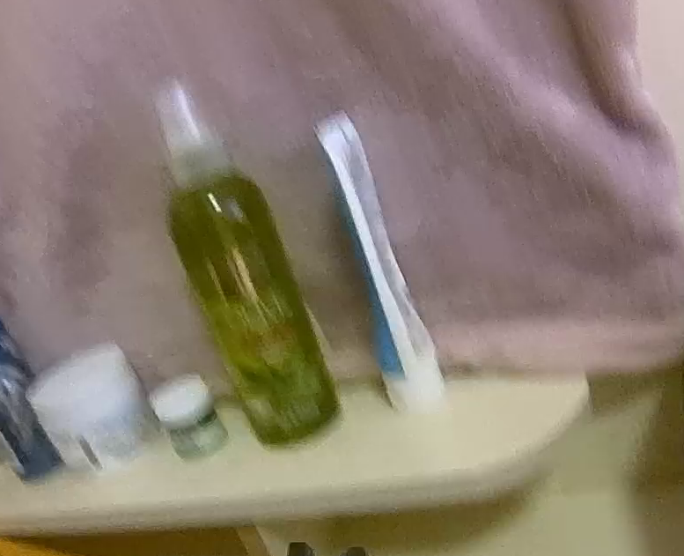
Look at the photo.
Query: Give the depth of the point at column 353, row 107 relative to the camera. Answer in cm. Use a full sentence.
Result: Along the camera's viewing axis, the point at column 353, row 107 is 29.8 centimetres out.
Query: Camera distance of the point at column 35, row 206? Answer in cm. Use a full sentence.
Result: The point at column 35, row 206 is at a depth of 35.0 centimetres.
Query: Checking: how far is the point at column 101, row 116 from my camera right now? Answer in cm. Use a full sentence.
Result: The point at column 101, row 116 sits 32.1 centimetres from the camera.
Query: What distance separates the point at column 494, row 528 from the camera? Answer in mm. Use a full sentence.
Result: In camera coordinates, the point at column 494, row 528 has a depth of 357 millimetres.
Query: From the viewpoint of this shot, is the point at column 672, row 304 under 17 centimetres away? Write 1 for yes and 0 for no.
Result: 0
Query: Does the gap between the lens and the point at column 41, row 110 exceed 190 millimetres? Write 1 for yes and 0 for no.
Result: 1
